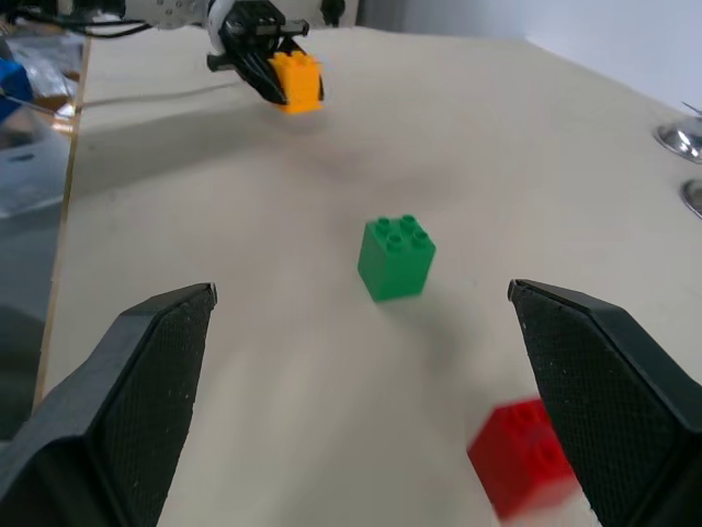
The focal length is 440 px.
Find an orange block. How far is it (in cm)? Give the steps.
Pixel: (298, 68)
Edges: (292, 51), (301, 112)
Size in pixels = √((301 - 292)² + (112 - 51)²) = 62 px
True size ≈ 5.3 cm
Distance = focal length · true size / size in pixels = 440 · 5.3 / 62 = 37.6 cm
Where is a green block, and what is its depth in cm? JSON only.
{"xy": [398, 251], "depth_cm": 24.1}
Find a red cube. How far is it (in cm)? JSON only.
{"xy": [518, 458], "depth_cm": 15.8}
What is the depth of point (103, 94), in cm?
42.6
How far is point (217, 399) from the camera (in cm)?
19.8
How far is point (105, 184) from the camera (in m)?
0.317
